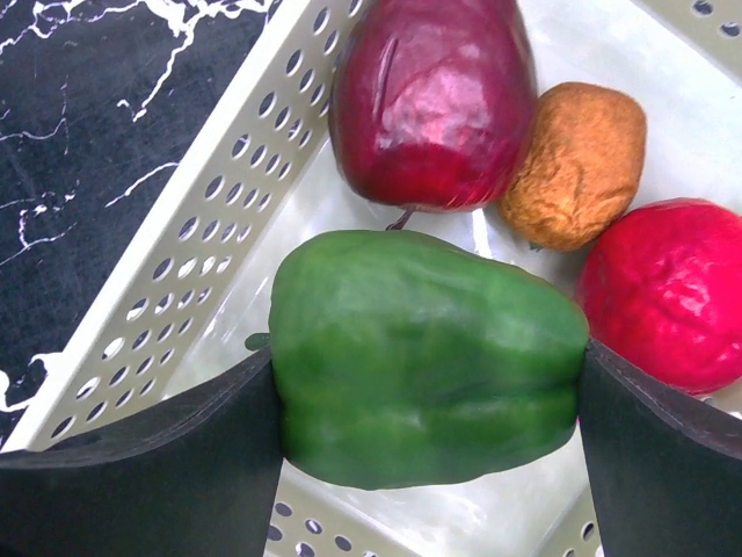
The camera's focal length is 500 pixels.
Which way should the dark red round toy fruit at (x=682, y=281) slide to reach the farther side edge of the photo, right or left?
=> left
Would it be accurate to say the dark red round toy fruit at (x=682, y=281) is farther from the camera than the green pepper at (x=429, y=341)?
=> yes
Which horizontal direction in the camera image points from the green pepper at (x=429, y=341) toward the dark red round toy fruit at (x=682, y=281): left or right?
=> right
